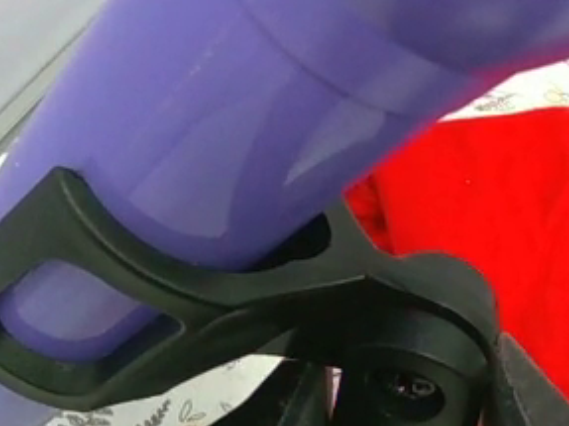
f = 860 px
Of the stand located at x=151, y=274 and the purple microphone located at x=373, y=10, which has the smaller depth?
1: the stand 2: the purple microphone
2: the purple microphone
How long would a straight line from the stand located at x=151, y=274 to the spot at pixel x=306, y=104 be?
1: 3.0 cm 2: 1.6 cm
1: 3.0 cm
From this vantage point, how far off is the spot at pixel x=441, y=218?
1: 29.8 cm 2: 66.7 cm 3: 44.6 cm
1: 29.8 cm
